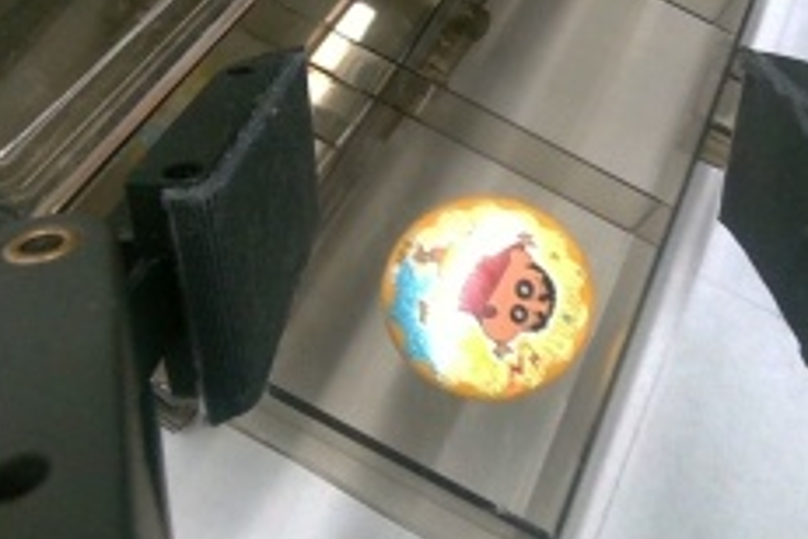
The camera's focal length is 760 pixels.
Prompt: Ignore everything else; how wide is the round cartoon badge? Reply in plain English.
Response: Best guess: 4.3 centimeters.

